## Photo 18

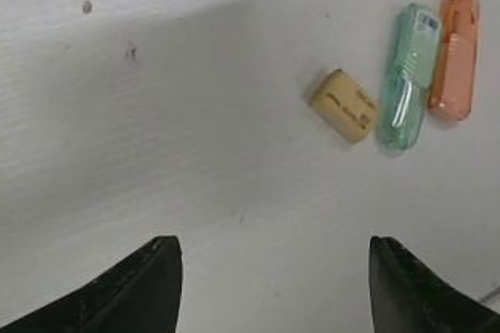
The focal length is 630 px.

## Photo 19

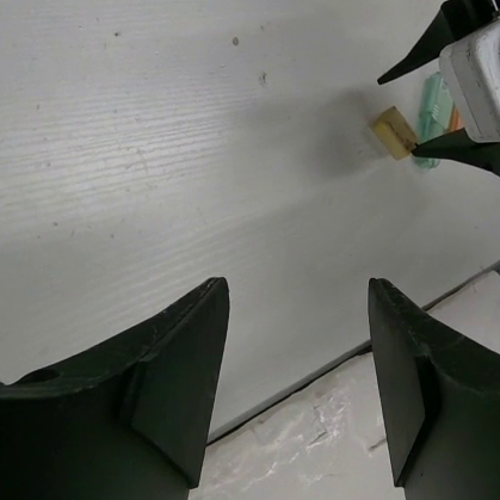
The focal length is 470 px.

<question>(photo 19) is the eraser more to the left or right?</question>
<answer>right</answer>
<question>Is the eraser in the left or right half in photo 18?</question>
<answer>right</answer>
